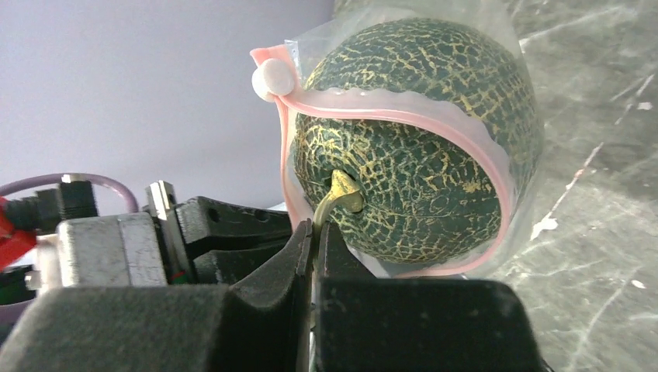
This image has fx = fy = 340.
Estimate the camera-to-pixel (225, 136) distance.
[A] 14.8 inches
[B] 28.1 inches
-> B
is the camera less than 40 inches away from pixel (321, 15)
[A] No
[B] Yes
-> B
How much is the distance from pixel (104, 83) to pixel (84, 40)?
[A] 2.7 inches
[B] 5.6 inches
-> A
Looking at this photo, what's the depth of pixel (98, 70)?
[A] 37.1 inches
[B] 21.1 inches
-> B
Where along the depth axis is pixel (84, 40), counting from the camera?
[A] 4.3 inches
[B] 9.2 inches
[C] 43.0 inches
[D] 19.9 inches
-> D
